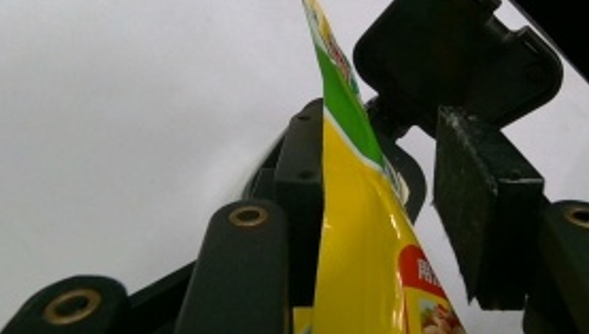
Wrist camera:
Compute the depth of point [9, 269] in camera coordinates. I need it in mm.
Around 228 millimetres.
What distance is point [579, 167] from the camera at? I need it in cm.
Looks like 37.9 centimetres.
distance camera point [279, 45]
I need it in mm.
Its depth is about 313 millimetres.
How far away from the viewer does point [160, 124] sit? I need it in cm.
Approximately 27.0 centimetres.
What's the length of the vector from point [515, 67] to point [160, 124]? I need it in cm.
Roughly 19.1 centimetres in a straight line.
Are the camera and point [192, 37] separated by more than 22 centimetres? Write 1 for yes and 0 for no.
1
